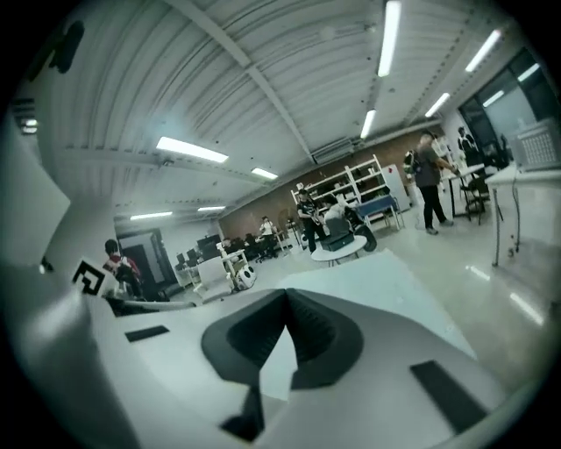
<question>How far away does the surface at (209, 250) sit from the point where this was shot? Measure in m. Return JSON.</question>
<answer>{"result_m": 2.96}</answer>
<question>Where along the depth axis is the surface at (266, 174), counting from the camera? Measure in m. Return JSON.</question>
<answer>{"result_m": 3.59}</answer>
<question>how much further back is the surface at (252, 274) compared to the surface at (291, 280)
Measure in m. Return JSON.</question>
<answer>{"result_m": 2.03}</answer>
<question>I'm wondering how far the surface at (266, 174) is from the surface at (237, 185). Measure in m. Return JSON.</question>
<answer>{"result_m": 1.42}</answer>
<question>What's the depth of the surface at (315, 256) in this frame? Measure in m. Return JSON.</question>
<answer>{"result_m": 1.11}</answer>
<question>What's the z-distance of the surface at (237, 185) from the camera? Measure in m. Return JSON.</question>
<answer>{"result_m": 4.41}</answer>
<question>The surface at (353, 160) is how far from the camera? Measure in m. Return JSON.</question>
<answer>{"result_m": 4.05}</answer>
